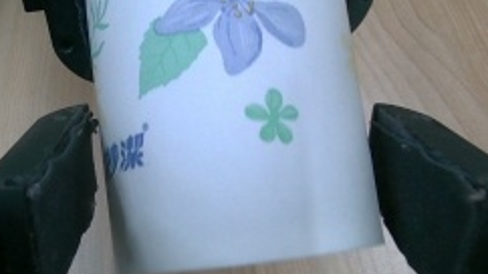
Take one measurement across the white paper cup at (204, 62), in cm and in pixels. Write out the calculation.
True size ≈ 4.6 cm
Endpoints: (96, 76), (350, 44)
Size in the image = √((350 - 96)² + (76 - 44)²) = 256 px
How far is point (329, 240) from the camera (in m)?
0.070
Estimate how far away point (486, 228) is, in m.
0.063
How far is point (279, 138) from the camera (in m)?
0.069
